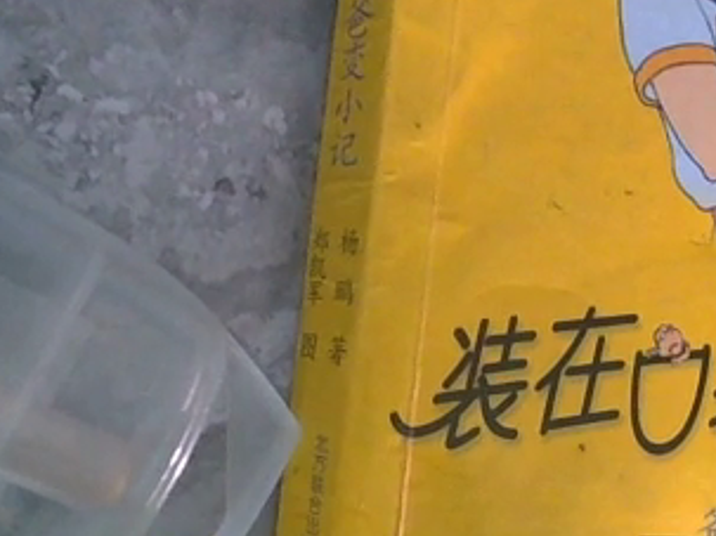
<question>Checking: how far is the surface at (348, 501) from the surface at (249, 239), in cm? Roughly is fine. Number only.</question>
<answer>3</answer>
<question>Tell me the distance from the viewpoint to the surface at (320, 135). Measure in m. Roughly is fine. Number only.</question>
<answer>0.11</answer>
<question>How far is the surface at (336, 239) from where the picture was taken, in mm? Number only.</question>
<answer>104</answer>
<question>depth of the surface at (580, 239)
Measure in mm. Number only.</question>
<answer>110</answer>
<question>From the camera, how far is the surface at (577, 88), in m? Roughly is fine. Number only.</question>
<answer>0.11</answer>
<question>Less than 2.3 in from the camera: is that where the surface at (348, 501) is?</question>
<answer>No.</answer>
